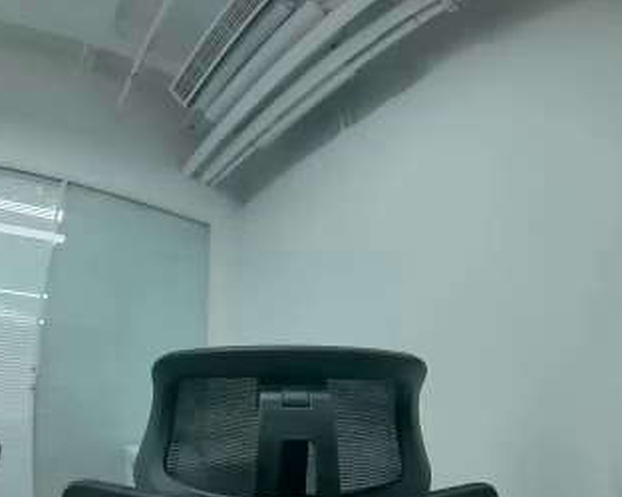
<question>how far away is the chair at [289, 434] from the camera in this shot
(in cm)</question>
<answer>Roughly 17.9 centimeters</answer>
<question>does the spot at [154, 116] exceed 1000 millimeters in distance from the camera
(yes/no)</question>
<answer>Yes</answer>
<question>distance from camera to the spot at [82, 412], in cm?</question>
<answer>Roughly 107.8 centimeters</answer>
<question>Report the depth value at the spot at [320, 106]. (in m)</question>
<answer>Roughly 2.184 meters</answer>
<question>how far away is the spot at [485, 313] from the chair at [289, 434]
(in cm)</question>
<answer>Roughly 116.1 centimeters</answer>
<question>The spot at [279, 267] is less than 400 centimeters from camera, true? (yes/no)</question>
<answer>Yes</answer>
